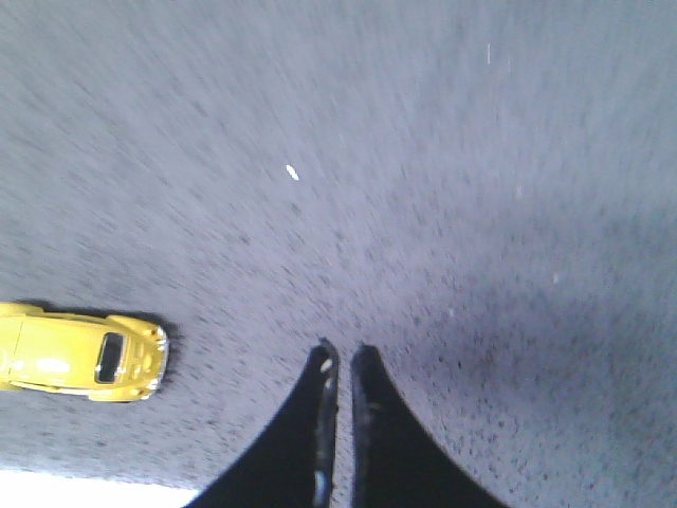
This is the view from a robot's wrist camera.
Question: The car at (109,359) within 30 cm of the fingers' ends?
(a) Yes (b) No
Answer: a

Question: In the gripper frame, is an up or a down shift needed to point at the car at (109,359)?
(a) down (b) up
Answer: a

